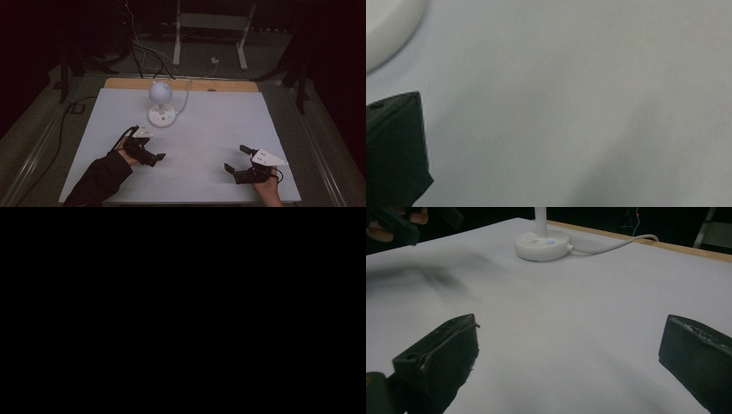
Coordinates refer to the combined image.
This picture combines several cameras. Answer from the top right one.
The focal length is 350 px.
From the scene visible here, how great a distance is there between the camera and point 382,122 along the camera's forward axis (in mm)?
74

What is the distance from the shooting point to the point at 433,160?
0.581 feet

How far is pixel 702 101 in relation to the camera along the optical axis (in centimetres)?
19.6

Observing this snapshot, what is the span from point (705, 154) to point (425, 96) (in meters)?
0.152

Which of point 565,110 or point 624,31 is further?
point 624,31

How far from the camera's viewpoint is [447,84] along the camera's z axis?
19.6 cm

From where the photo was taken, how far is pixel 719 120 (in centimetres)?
19.1

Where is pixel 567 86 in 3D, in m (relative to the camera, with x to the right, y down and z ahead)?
(0.011, -0.010, 0.197)

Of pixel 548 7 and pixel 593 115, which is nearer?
pixel 593 115

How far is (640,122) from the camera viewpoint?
0.621ft

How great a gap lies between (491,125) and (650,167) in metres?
0.085

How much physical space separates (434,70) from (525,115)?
0.191 ft

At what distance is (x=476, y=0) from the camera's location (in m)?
0.222

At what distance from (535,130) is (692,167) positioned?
8.4cm

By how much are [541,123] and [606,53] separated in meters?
0.059

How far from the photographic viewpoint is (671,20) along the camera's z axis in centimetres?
22.1

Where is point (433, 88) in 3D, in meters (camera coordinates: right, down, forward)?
(-0.063, -0.008, 0.194)

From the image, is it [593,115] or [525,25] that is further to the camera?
[525,25]

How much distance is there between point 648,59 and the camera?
0.208 m

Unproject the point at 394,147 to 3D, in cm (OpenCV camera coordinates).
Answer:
(-3.3, 0.9, 7.6)

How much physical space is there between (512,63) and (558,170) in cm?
6.7
